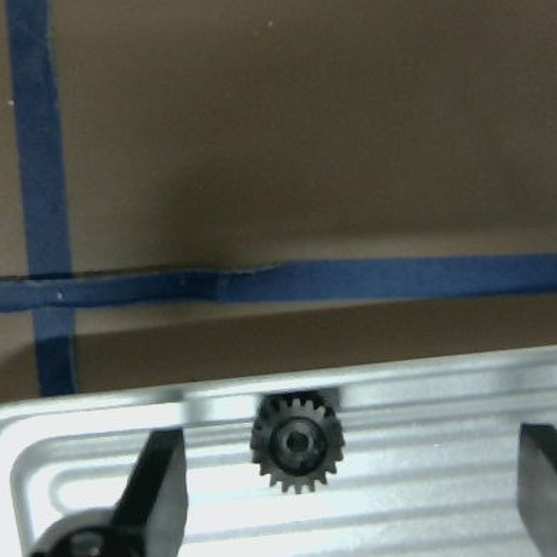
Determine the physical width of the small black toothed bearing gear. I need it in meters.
~0.023 m
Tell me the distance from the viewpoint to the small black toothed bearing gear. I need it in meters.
~0.167 m
